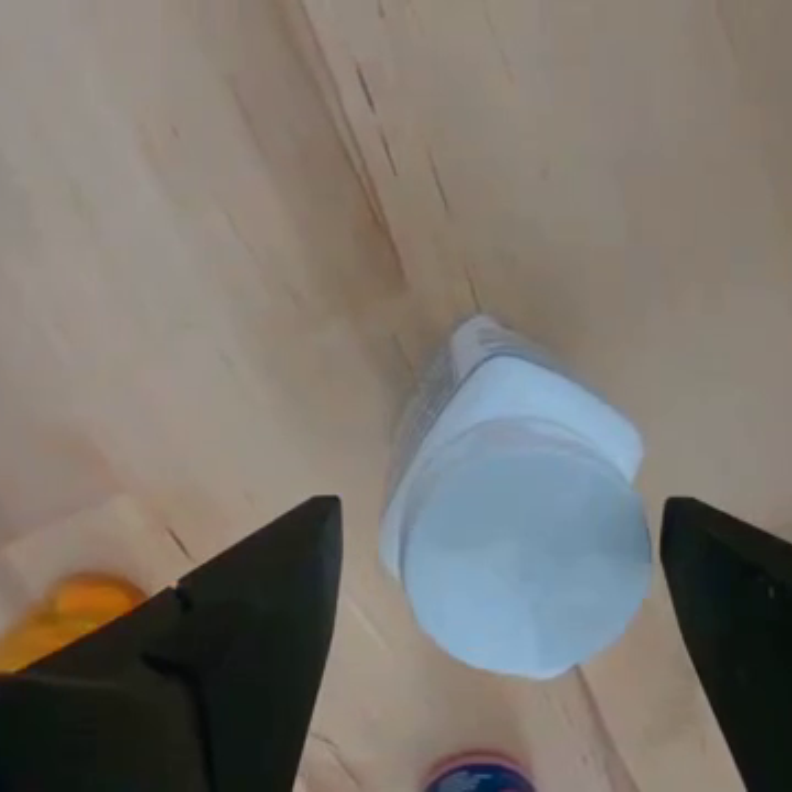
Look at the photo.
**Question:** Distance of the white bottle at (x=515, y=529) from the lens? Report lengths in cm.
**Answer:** 10.4 centimetres, roughly.

